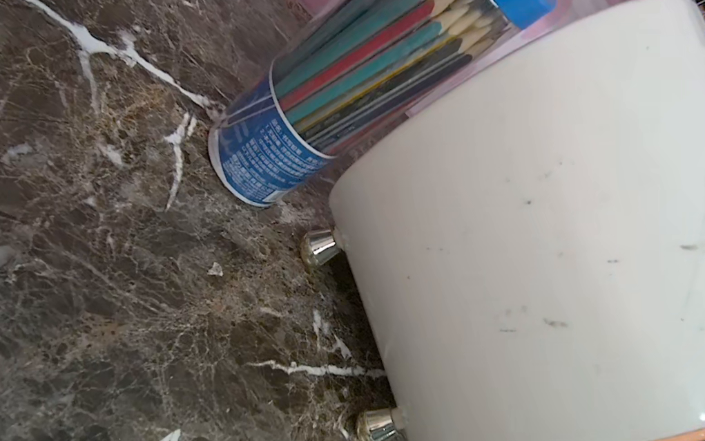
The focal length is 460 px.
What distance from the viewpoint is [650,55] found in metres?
0.209

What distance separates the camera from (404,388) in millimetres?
267

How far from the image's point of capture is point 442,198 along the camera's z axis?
0.764 ft

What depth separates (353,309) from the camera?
1.182 feet

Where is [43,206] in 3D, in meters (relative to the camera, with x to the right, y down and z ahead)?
(-0.151, -0.006, 0.224)

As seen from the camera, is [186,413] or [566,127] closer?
[566,127]

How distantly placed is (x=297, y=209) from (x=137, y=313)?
0.149m

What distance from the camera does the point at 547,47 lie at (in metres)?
0.213

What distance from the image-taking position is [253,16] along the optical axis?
40.2cm

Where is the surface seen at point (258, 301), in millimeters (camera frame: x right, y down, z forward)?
(-62, 50, 296)

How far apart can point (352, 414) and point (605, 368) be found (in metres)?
0.180

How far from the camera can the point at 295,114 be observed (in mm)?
265

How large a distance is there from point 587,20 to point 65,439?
28.4cm

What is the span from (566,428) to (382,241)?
0.125 meters

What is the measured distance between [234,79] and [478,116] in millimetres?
207

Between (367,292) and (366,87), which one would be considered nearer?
(366,87)

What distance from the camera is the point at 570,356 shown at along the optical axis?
0.653 ft

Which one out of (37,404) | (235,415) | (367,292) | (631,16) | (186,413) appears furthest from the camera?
(367,292)

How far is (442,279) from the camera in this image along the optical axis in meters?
0.234

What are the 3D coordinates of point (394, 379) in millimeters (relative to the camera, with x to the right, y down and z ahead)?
(25, 92, 277)

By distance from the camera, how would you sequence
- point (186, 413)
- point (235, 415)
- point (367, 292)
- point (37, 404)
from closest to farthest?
1. point (37, 404)
2. point (186, 413)
3. point (235, 415)
4. point (367, 292)

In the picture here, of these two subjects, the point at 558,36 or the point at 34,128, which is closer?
the point at 558,36

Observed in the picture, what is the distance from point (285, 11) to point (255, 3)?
0.036 m
